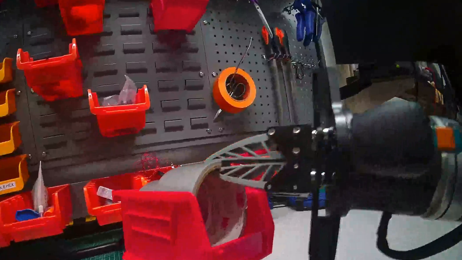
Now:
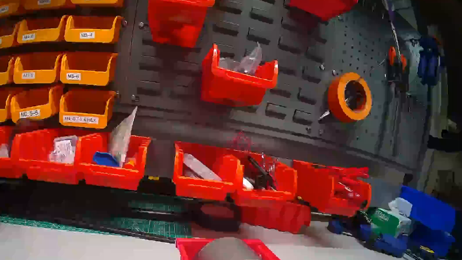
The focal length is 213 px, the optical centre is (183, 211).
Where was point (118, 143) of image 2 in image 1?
[36, 197]
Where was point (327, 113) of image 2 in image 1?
[219, 111]
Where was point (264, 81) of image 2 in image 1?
[139, 105]
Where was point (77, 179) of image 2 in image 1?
[8, 241]
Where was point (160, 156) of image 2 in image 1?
[83, 197]
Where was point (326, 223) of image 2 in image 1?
hidden
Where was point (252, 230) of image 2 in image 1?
hidden
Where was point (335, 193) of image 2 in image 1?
hidden
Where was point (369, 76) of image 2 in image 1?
[248, 63]
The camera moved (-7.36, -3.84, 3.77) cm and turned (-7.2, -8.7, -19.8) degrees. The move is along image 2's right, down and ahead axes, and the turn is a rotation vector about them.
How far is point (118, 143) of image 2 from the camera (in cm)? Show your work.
Match in image 1: (36, 197)
Lens distortion: too large to triangulate
Depth by eye ≈ 36.9 cm
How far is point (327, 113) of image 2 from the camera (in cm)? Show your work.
Match in image 1: (219, 111)
Lens distortion: too large to triangulate
Depth by eye ≈ 47.3 cm
